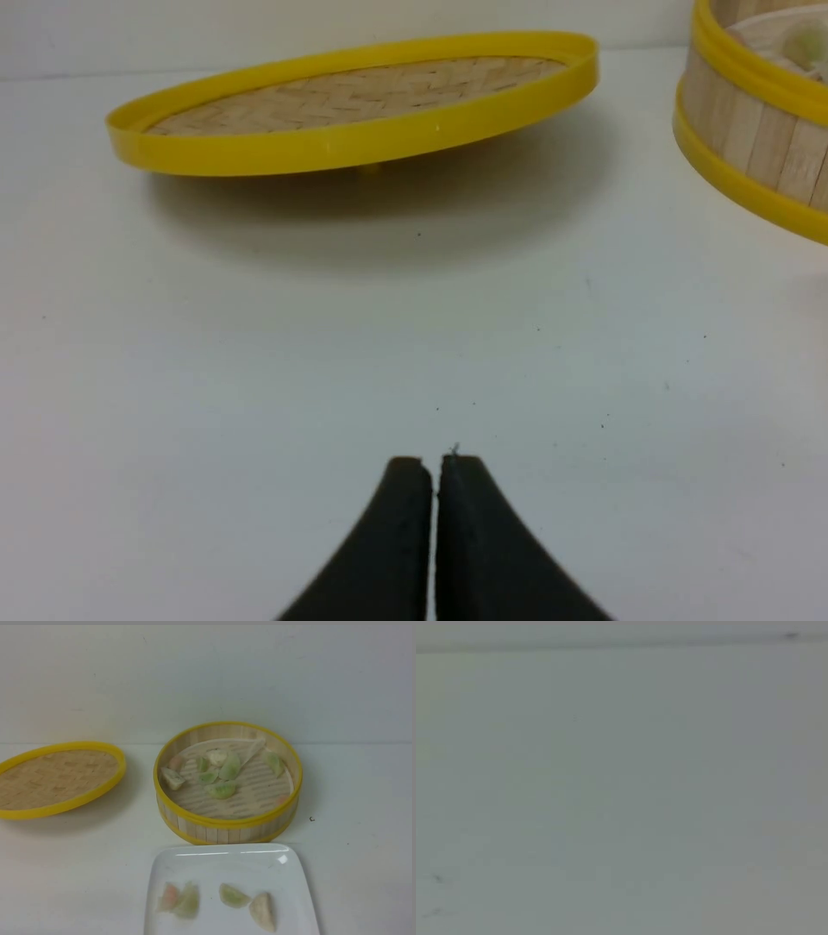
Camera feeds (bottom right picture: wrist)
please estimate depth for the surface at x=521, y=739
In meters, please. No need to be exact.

0.49 m

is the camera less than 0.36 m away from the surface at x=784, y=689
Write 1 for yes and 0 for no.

0

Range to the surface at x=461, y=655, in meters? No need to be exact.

0.58 m

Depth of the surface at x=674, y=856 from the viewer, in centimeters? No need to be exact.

40 cm

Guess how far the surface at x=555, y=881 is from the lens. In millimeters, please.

387 mm

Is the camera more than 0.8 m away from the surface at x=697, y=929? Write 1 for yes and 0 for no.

0

